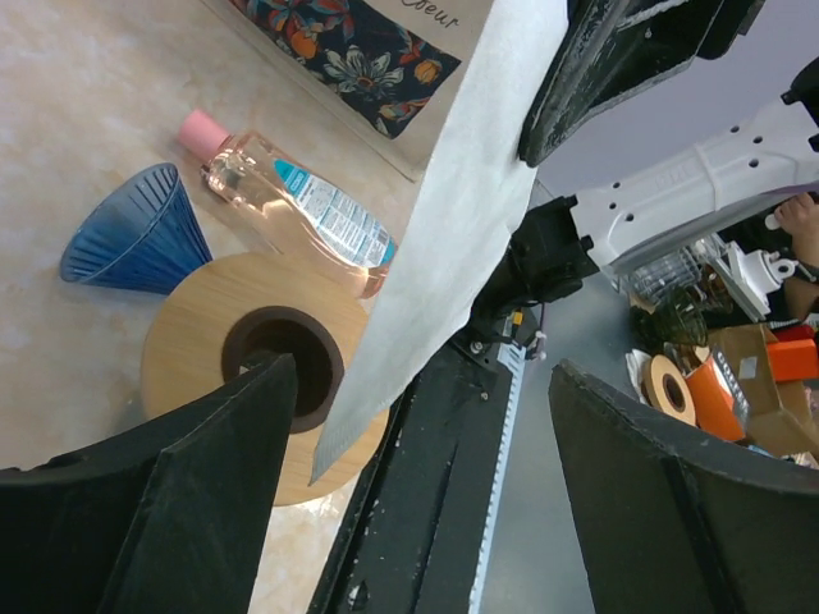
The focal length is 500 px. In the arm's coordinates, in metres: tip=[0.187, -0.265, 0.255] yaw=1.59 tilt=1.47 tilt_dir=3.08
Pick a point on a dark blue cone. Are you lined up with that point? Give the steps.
Dark blue cone: at (141, 242)
Going straight down, the gripper lands at: (185, 504)
Error right in the image ≈ -0.077 m
Error up in the image ≈ 0.118 m
Image right, in the arm's axes = (cos(yaw), sin(yaw)) = (cos(1.59), sin(1.59)) = (-0.019, 1.000)
Image up, in the arm's axes = (-sin(yaw), cos(yaw)) = (-1.000, -0.019)
Move = error right × image right + error up × image up = -0.077 × (-0.019, 1.000) + 0.118 × (-1.000, -0.019) = (-0.117, -0.079) m
New position = tip + move = (0.187, -0.265) + (-0.117, -0.079) = (0.070, -0.344) m
Length of the move = √((-0.117)² + (-0.079)²) = 0.141 m
Lined up (within 0.02 m)? 0.141 ≥ 0.02, so no
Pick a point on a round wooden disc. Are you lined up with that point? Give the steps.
Round wooden disc: at (234, 287)
Going straight down, the gripper lands at: (185, 504)
Error right in the image ≈ -0.036 m (measured in the arm's xy plane; from this camera angle, the point appears right of the landing spot)
Error up in the image ≈ 0.069 m
Image right, in the arm's axes = (cos(yaw), sin(yaw)) = (cos(1.59), sin(1.59)) = (-0.019, 1.000)
Image up, in the arm's axes = (-sin(yaw), cos(yaw)) = (-1.000, -0.019)
Move = error right × image right + error up × image up = -0.036 × (-0.019, 1.000) + 0.069 × (-1.000, -0.019) = (-0.068, -0.037) m
New position = tip + move = (0.187, -0.265) + (-0.068, -0.037) = (0.119, -0.302) m
Length of the move = √((-0.068)² + (-0.037)²) = 0.077 m
Lined up (within 0.02 m)? 0.077 ≥ 0.02, so no
